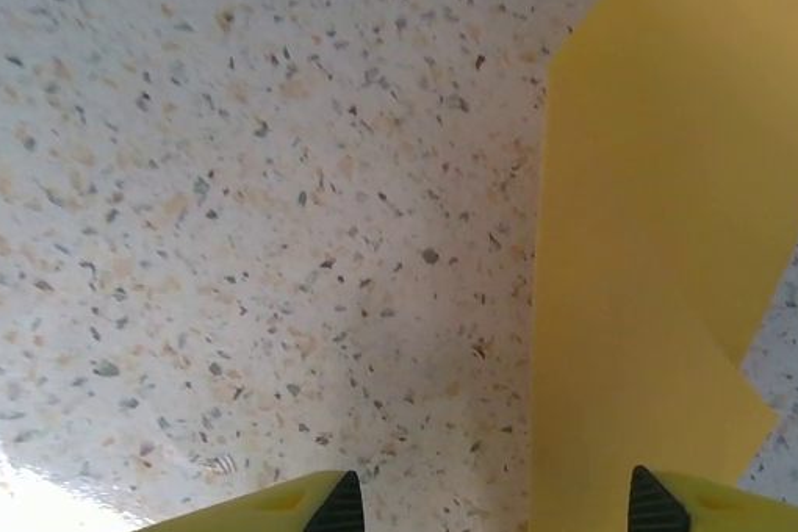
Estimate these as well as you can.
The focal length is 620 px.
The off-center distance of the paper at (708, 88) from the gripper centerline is 55 mm to the right.
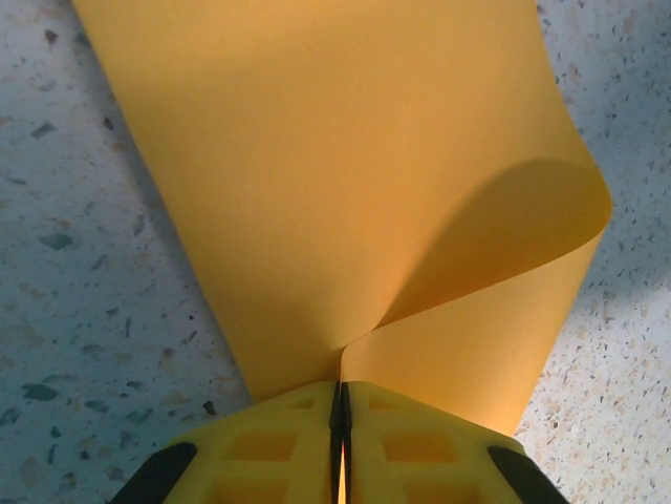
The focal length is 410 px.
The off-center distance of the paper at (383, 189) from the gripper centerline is 9 mm to the right.
